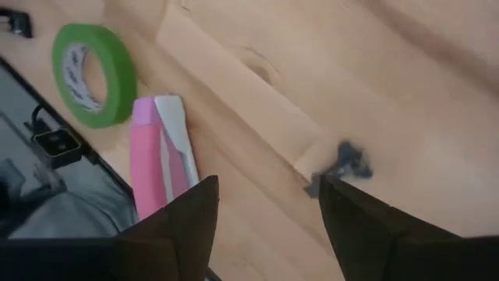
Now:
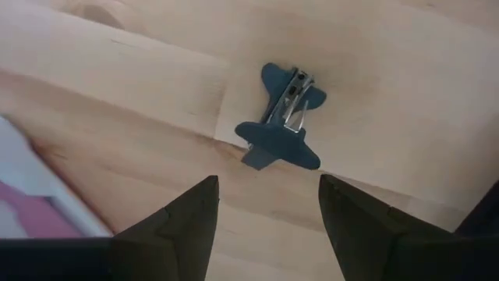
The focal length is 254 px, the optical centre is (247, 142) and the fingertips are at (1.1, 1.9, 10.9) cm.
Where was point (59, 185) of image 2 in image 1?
[189, 148]
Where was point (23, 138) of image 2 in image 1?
[184, 114]
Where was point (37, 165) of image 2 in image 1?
[186, 134]
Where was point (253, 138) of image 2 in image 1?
[316, 179]
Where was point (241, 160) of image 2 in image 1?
[303, 187]
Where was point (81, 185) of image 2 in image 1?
[196, 152]
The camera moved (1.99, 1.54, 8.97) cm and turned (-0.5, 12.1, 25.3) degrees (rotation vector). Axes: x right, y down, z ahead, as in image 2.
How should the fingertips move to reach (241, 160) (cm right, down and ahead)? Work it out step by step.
Same point in image 1: (303, 187)
Lens distortion: small
With the camera's turn undone = (303, 187) rotated by (0.5, -12.1, -25.3) degrees = (263, 168)
Parallax in x = 263 - 241 = 22 px
Pixels from centre = 263 - 247 = 16 px
Depth = (focal length * move right - pixels from centre * move ahead) / parallax = (254 * 1.99 - 16 * 8.97) / 22 = (505.46 - 143.52) / 22 = 361.94 / 22 = 16.5 cm
Right of the camera = (x - centre x) * depth / focal length = (241 - 247) * 16.5 / 254 = -0.4 cm
Down from the camera = (y - centre y) * depth / focal length = (160 - 142) * 16.5 / 254 = 1.2 cm
Offset = (right, down, depth) - fingertips = (-0.4, 1.2, 16.5) - (1.1, 1.9, 10.9) = (-1.5, -0.7, 5.6) cm
If I closed now, would that point be between the fingertips? no
